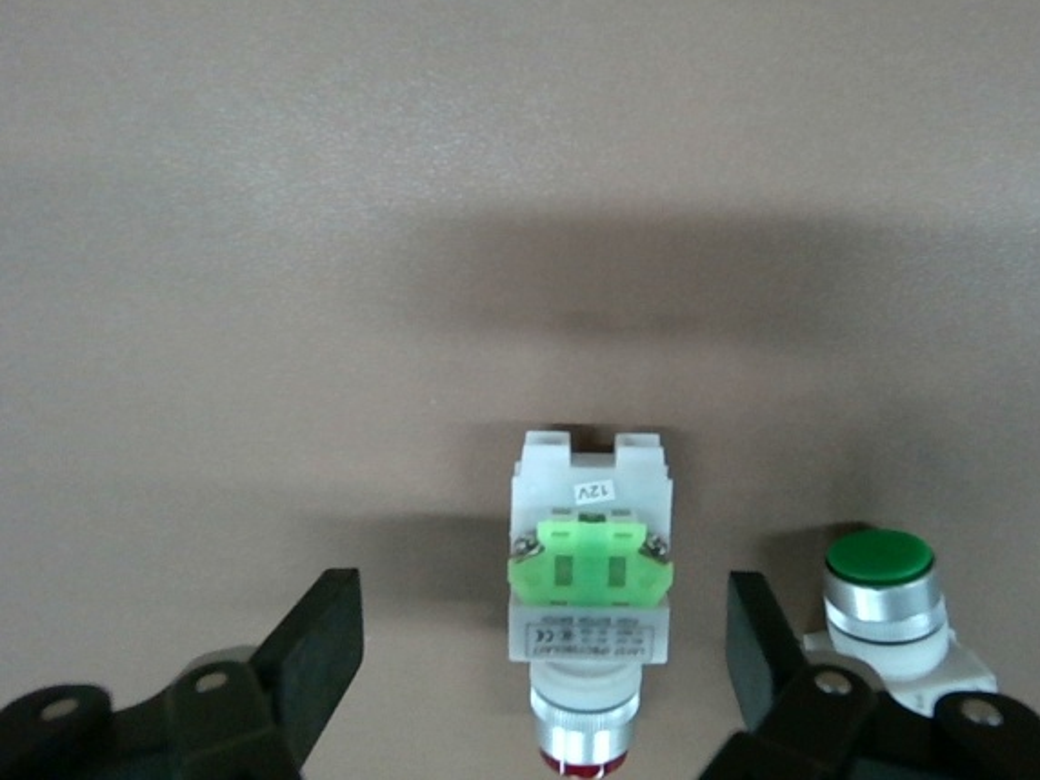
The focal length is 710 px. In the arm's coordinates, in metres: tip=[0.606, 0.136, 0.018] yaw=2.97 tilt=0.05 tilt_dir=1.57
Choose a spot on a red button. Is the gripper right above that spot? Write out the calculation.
Red button: at (586, 608)
Spot straight below the gripper: (543, 617)
Offset right in the image ≈ 0.010 m
Offset up in the image ≈ 0.004 m
Image right, in the arm's axes = (cos(yaw), sin(yaw)) = (cos(2.97), sin(2.97)) = (-0.985, 0.171)
Image up, in the arm's axes = (-sin(yaw), cos(yaw)) = (-0.171, -0.985)
Move = offset right × image right + offset up × image up = 0.010 × (-0.985, 0.171) + 0.004 × (-0.171, -0.985) = (-0.011, -0.002) m
New position = tip + move = (0.606, 0.136) + (-0.011, -0.002) = (0.595, 0.134) m
Distance to move = √((-0.011)² + (-0.002)²) = 0.011 m
Lined up (within 0.02 m)? 0.011 < 0.02, so yes
